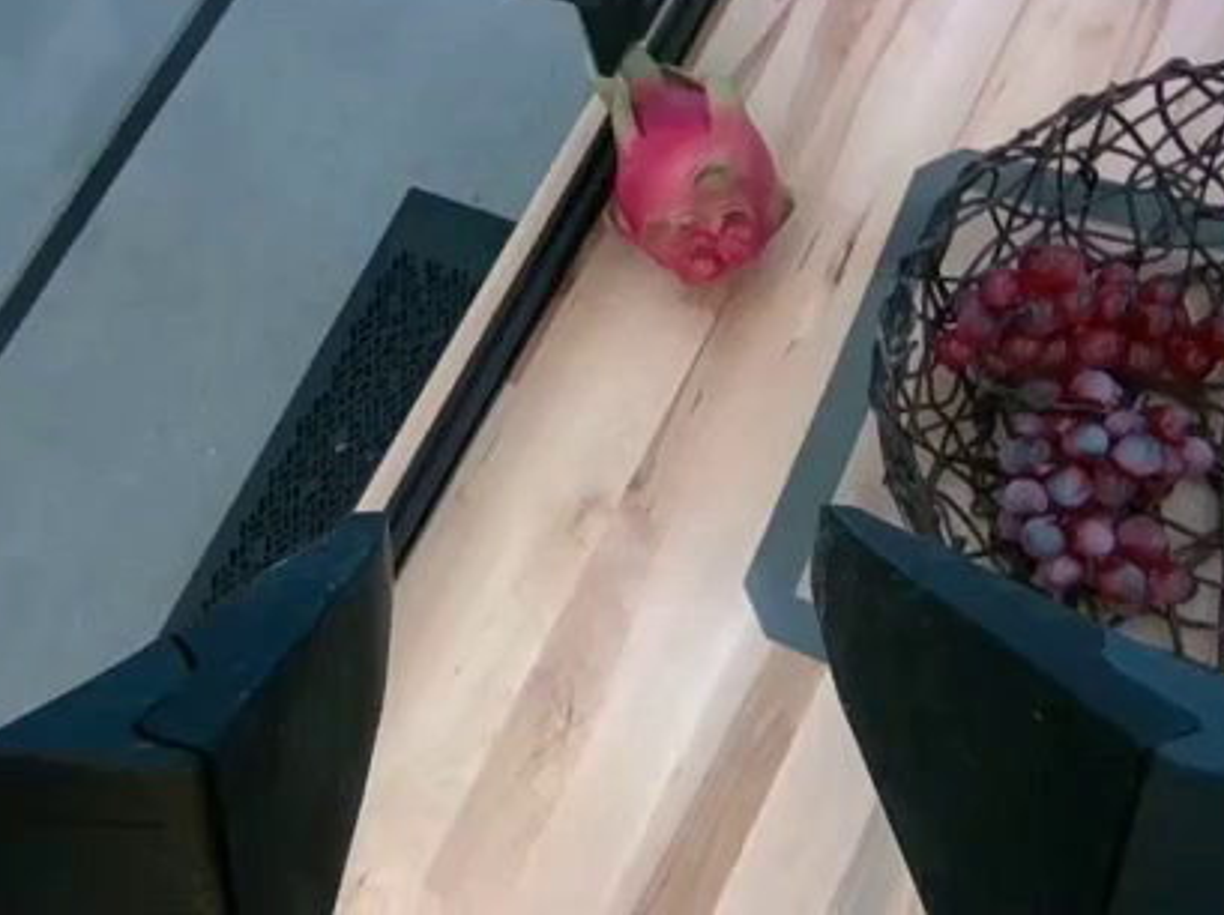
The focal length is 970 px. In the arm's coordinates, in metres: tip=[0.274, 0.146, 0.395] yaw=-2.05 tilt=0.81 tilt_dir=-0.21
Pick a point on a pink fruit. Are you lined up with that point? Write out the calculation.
Pink fruit: at (698, 210)
Where the gripper would land if lowered straight down: (767, 757)
Offset right in the picture ~ -0.002 m
Offset up in the picture ~ 0.263 m
Picture right, in the arm's axes = (cos(yaw), sin(yaw)) = (cos(-2.05), sin(-2.05)) = (-0.461, -0.887)
Picture up, in the arm's axes = (-sin(yaw), cos(yaw)) = (0.887, -0.461)
Move = offset right * picture right + offset up * picture up = -0.002 * (-0.461, -0.887) + 0.263 * (0.887, -0.461) = (0.234, -0.119) m
New position = tip + move = (0.274, 0.146) + (0.234, -0.119) = (0.508, 0.027) m
Length of the move = sqrt(0.234**2 + (-0.119)**2) = 0.263 m
Lined up (within 0.02 m)? 0.263 >= 0.02, so no
